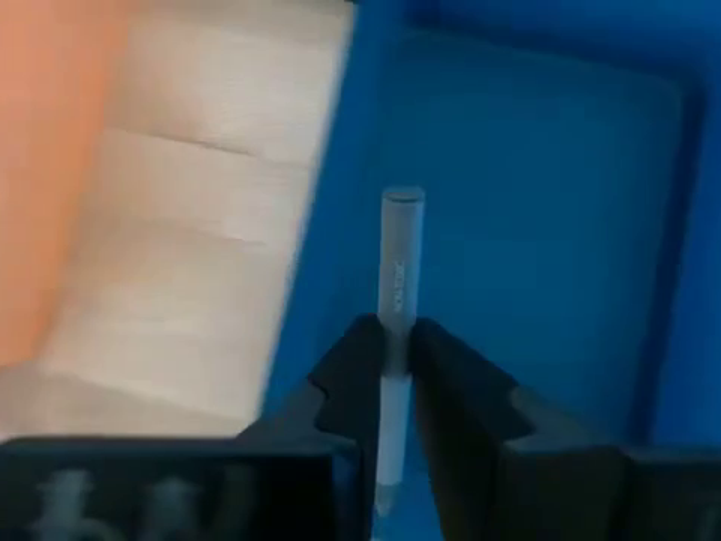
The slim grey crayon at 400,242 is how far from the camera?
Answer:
0.091 m
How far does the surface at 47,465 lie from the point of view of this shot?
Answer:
0.033 m
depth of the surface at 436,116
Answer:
0.268 m
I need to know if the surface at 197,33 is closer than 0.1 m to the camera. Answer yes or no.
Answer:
no
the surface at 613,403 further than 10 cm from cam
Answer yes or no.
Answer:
yes
